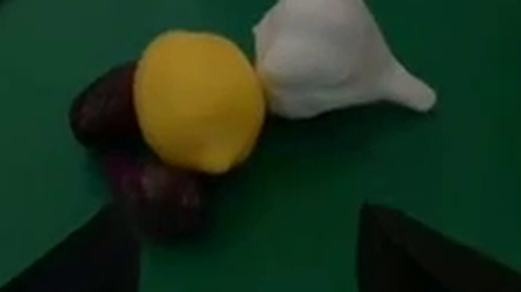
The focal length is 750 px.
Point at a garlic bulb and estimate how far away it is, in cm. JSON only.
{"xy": [334, 56], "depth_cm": 28.7}
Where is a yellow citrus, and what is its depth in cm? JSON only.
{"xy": [200, 100], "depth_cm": 27.6}
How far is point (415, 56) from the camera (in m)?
0.340
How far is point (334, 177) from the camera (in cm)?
29.4
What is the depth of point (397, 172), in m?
0.292
